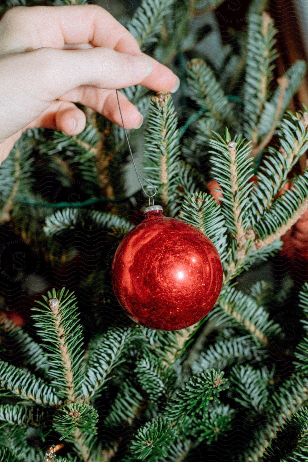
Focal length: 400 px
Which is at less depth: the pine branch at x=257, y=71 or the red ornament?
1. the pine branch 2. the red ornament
2
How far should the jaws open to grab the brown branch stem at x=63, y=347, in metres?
0.004m.
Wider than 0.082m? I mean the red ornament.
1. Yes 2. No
2
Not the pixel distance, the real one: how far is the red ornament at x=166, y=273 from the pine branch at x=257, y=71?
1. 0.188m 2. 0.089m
1
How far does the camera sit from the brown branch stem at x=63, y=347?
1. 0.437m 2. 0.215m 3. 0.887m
2
